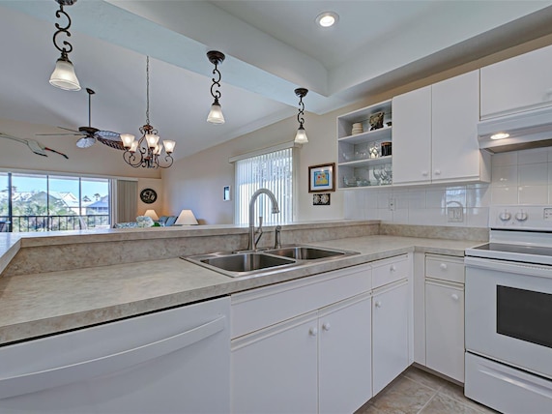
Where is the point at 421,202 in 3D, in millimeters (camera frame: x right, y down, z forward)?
(1300, -39, 2477)

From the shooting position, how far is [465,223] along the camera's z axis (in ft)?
7.18

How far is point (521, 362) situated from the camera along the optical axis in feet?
4.73

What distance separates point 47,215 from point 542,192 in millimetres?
8918

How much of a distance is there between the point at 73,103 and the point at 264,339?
6.31m

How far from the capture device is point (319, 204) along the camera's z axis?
3.44m

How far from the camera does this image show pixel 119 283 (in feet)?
3.21

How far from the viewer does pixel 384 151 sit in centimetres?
244

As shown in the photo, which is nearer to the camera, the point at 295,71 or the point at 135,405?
the point at 135,405

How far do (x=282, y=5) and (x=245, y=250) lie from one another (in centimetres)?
170

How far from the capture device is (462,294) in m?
1.68

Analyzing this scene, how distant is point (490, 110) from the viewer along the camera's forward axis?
1.75m

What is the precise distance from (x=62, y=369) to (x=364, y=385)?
1.45 metres

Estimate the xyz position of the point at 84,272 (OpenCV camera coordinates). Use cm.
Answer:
(-79, 27, 115)

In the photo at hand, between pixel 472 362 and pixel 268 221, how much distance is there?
120 inches

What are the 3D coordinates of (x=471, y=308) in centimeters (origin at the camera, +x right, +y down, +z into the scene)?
(115, 59, 163)

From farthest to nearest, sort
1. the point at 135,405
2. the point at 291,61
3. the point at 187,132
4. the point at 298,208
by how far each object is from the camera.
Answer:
the point at 187,132, the point at 298,208, the point at 291,61, the point at 135,405

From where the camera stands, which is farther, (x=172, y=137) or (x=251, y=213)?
(x=172, y=137)

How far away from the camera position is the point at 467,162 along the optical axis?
1879 mm

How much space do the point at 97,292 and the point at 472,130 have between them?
2.24 meters

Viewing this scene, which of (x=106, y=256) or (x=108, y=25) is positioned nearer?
(x=106, y=256)

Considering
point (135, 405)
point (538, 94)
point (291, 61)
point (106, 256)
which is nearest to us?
point (135, 405)

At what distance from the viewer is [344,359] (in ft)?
4.61
